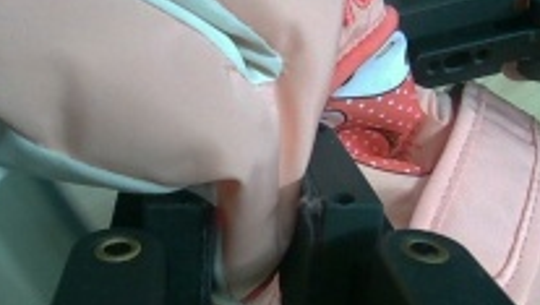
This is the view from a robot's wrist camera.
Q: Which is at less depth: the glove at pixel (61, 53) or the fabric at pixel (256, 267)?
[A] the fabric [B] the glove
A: [B] the glove
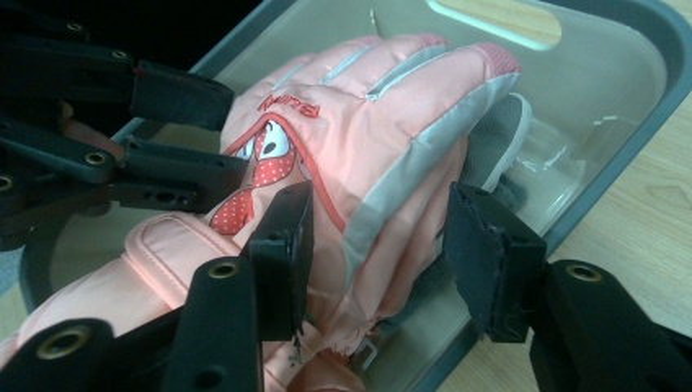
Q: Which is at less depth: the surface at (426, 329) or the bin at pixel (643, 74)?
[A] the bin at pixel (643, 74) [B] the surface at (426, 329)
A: [A] the bin at pixel (643, 74)
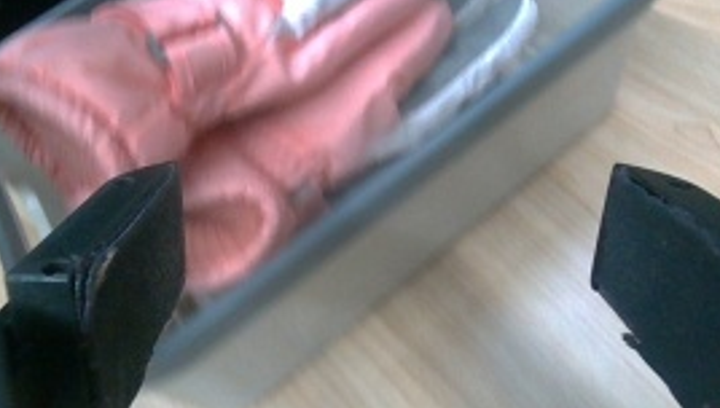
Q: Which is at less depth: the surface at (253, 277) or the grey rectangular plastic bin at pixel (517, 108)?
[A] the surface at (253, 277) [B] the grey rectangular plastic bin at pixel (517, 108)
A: [A] the surface at (253, 277)
